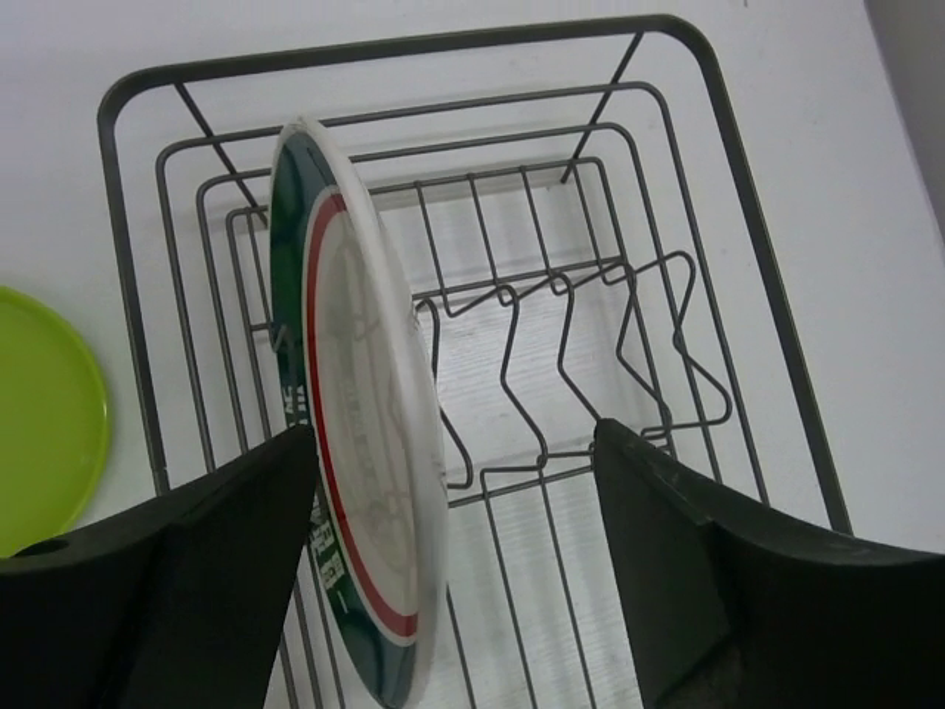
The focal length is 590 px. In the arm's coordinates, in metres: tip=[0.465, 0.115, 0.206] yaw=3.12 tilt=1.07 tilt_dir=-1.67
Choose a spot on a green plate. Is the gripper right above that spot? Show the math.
Green plate: pixel (53, 402)
Spot straight below the gripper: (420, 452)
Error right in the picture ≈ -0.184 m
Error up in the picture ≈ 0.024 m
Picture right, in the arm's axes = (cos(yaw), sin(yaw)) = (cos(3.12), sin(3.12)) = (-1.000, 0.022)
Picture up, in the arm's axes = (-sin(yaw), cos(yaw)) = (-0.022, -1.000)
Move = error right × picture right + error up × picture up = -0.184 × (-1.000, 0.022) + 0.024 × (-0.022, -1.000) = (0.183, -0.028) m
New position = tip + move = (0.465, 0.115) + (0.183, -0.028) = (0.648, 0.087) m
Length of the move = √(0.183² + (-0.028)²) = 0.185 m
Lined up (within 0.02 m)? 0.185 ≥ 0.02, so no
